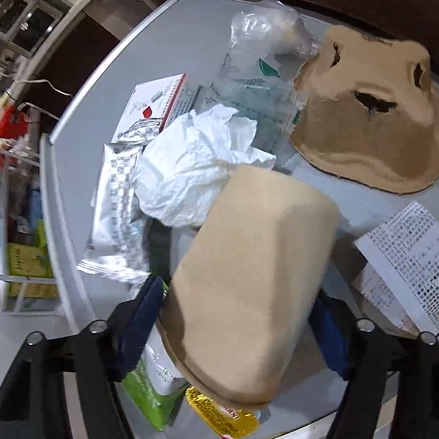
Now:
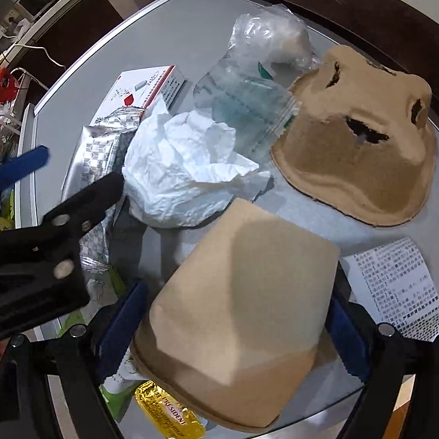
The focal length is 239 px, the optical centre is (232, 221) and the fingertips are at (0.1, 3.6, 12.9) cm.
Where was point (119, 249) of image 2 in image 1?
[158, 255]
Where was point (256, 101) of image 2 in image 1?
[260, 104]
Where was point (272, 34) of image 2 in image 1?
[269, 27]
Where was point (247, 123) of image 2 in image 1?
[260, 121]
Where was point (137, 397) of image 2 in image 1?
[189, 398]
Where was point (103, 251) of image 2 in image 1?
[143, 260]
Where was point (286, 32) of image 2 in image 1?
[282, 23]
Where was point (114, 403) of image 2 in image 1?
[167, 404]
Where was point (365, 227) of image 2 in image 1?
[390, 196]
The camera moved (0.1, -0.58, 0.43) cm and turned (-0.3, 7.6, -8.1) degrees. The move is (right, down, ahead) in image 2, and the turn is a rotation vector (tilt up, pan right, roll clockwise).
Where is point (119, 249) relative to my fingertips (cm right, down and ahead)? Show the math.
Same point in image 1: (158, 255)
Lens distortion: too large to triangulate
Depth by eye ≈ 15.5 cm
Right of the camera ≈ -8.0 cm
Down from the camera ≈ 1.9 cm
From the fingertips = (right, down, depth) − fingertips = (-8.0, 1.9, 15.5) − (0.1, 3.6, 12.9) = (-8.1, -1.7, 2.6) cm
Between the fingers? no
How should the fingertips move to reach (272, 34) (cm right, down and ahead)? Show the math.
Same point in image 1: (269, 27)
Lens distortion: too large to triangulate
Depth by eye ≈ 11.2 cm
Right of the camera ≈ 2.5 cm
Down from the camera ≈ -11.5 cm
From the fingertips = (right, down, depth) − fingertips = (2.5, -11.5, 11.2) − (0.1, 3.6, 12.9) = (2.4, -15.1, -1.7) cm
Between the fingers? no
